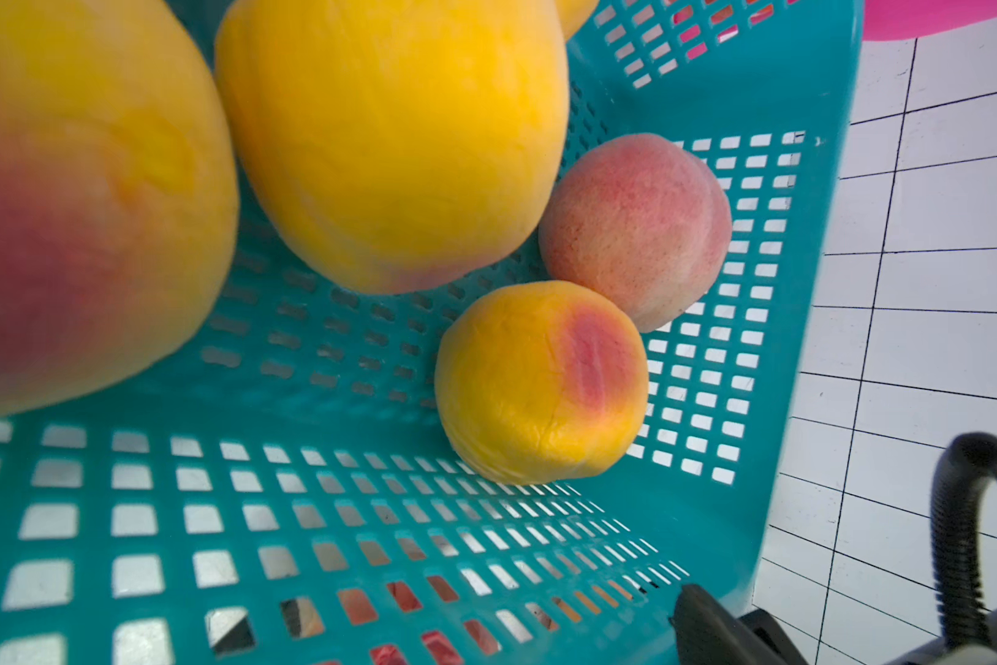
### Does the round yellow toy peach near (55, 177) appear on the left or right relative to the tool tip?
left

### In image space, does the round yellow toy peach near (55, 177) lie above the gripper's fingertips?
yes

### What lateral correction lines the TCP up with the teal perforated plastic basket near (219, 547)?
left by 5.2 cm

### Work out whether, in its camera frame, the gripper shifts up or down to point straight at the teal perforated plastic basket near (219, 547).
up

